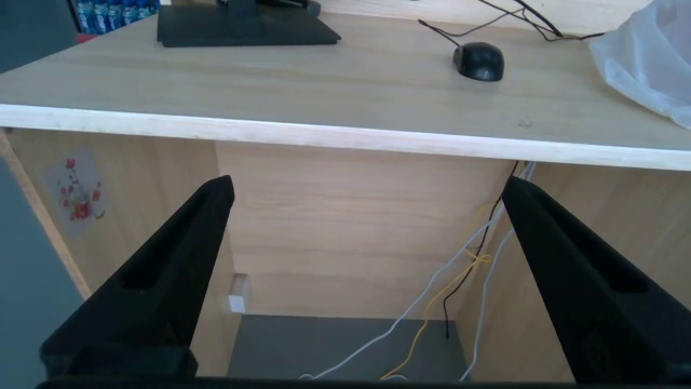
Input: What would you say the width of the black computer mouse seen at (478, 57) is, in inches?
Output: About 2.2 inches
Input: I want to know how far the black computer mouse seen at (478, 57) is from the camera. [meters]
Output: About 0.409 meters
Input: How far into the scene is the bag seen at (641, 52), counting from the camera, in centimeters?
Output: About 35.2 centimeters
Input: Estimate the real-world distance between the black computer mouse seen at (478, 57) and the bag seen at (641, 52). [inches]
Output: About 6.1 inches
